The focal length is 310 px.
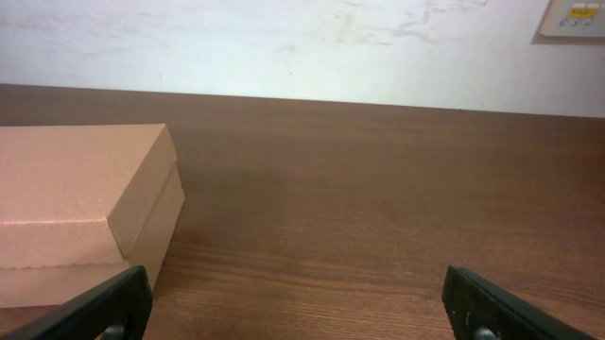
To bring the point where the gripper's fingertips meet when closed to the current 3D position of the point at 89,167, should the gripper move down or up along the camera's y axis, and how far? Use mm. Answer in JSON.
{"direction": "up", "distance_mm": 36}

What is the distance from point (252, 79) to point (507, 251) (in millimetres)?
497

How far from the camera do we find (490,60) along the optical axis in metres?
0.544

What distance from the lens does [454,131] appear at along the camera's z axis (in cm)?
52.3

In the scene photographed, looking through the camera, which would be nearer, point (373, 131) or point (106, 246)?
point (106, 246)

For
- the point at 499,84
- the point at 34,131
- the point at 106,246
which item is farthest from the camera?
the point at 499,84

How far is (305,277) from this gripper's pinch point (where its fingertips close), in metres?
0.197

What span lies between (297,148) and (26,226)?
1.077ft

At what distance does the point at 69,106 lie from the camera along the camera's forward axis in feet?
1.867

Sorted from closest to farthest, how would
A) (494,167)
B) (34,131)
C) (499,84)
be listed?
(34,131), (494,167), (499,84)

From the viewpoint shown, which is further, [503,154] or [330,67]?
[330,67]

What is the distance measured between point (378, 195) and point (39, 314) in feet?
1.137

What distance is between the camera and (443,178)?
41.0 centimetres

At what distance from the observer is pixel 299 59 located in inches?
22.64

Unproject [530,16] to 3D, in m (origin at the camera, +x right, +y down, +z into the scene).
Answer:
(0.379, -0.250, 0.498)

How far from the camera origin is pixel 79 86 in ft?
2.118

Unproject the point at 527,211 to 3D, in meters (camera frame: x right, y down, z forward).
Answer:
(0.272, 0.050, 0.362)

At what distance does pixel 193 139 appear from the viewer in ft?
1.581

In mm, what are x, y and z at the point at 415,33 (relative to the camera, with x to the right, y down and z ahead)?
(201, -236, 530)

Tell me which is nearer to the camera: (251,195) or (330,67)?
(251,195)

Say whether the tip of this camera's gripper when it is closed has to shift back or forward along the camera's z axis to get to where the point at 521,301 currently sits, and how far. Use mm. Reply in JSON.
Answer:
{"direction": "back", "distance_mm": 25}

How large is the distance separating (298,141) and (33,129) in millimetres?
318

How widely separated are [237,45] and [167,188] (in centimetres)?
36.3

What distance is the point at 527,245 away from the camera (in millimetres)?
318

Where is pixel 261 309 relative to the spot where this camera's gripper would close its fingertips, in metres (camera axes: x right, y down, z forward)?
(-0.032, 0.082, 0.160)

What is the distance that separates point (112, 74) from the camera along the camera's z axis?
0.623 meters

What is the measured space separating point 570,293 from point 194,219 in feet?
1.213
